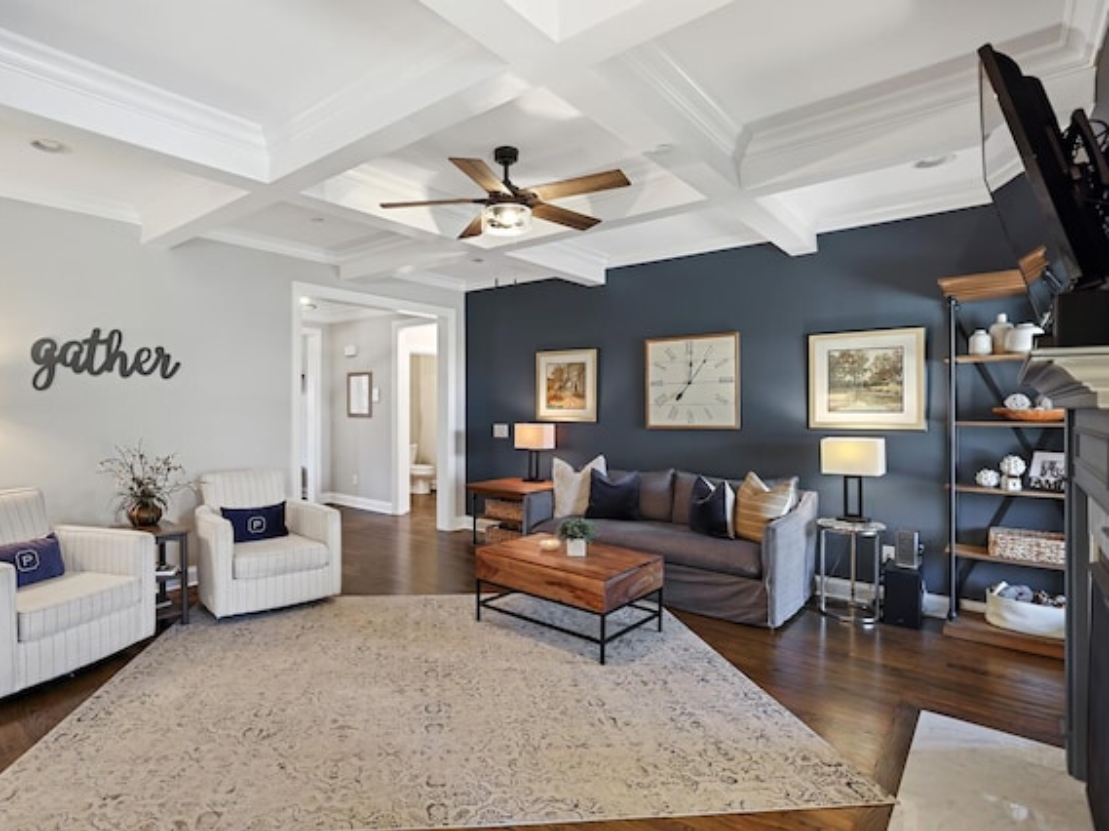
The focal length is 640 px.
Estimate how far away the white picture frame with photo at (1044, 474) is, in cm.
369.1
